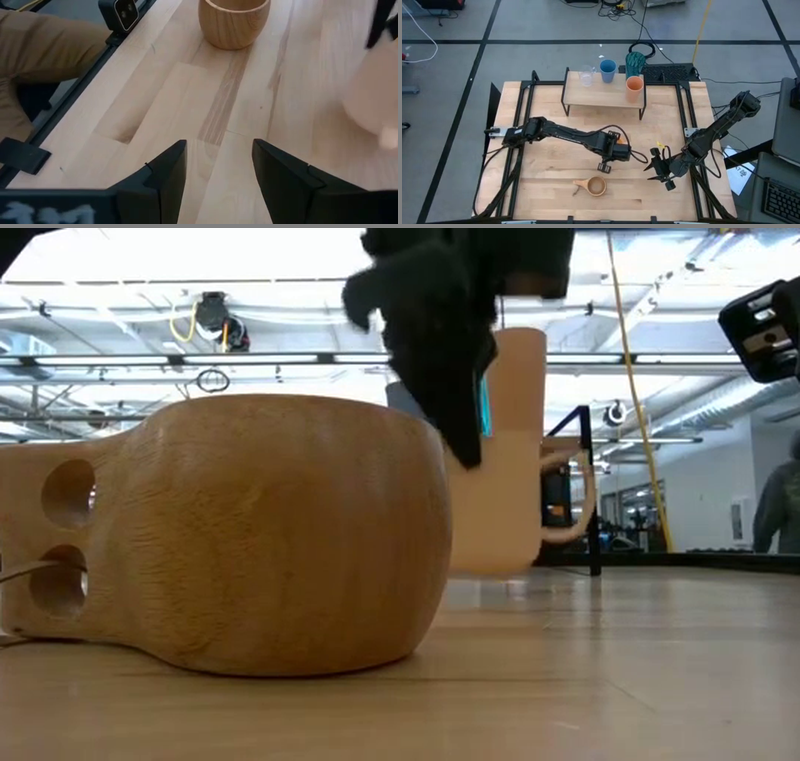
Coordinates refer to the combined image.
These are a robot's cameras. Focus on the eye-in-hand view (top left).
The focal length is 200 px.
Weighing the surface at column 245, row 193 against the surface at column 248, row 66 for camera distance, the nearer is the surface at column 245, row 193.
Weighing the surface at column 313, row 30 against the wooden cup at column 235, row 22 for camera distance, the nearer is the wooden cup at column 235, row 22.
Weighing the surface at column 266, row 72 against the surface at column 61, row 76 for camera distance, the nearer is the surface at column 266, row 72.
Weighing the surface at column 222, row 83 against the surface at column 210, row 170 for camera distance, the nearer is the surface at column 210, row 170.
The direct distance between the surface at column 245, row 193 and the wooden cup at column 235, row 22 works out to 19.3 centimetres.
